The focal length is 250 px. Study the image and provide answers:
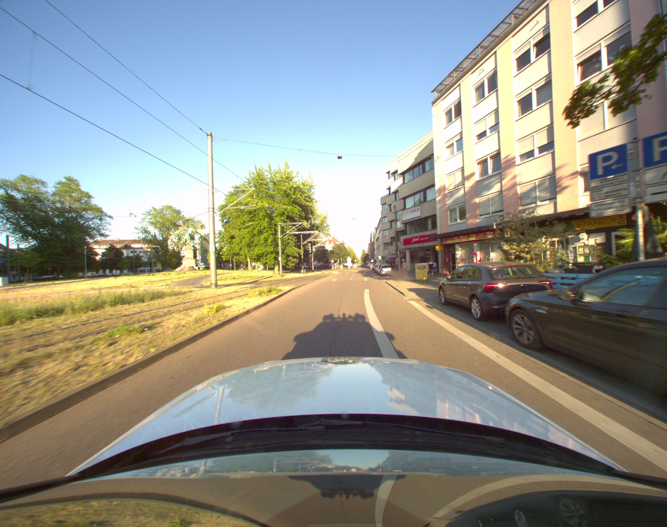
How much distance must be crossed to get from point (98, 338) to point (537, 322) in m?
8.44

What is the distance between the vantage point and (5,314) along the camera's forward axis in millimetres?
7197

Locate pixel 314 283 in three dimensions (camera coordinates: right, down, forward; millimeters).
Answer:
(-2082, 1866, 22265)

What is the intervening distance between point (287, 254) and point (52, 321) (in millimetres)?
30545

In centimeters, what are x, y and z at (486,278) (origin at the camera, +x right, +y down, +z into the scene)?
(367, 40, 617)

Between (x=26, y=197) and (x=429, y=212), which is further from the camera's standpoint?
(x=26, y=197)

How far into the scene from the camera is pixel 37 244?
163ft

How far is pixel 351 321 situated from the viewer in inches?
269

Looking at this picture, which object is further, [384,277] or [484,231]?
[384,277]

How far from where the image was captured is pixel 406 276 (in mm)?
27257

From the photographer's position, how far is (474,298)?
21.3 ft

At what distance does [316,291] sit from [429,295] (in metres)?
6.60

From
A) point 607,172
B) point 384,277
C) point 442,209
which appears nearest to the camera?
point 607,172

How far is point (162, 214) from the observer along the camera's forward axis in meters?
78.2

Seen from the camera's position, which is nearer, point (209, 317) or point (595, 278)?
point (595, 278)

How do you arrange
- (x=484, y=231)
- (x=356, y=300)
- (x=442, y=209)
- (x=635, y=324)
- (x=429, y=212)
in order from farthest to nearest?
(x=429, y=212) > (x=442, y=209) > (x=484, y=231) > (x=356, y=300) > (x=635, y=324)

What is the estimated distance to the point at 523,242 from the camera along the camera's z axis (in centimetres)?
770

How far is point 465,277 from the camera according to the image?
7.26 metres

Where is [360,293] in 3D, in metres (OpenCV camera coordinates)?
(1.18, 1.66, 13.36)

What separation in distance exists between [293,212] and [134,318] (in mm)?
29906

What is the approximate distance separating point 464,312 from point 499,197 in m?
14.7

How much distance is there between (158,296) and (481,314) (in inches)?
582

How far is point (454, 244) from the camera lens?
73.1ft
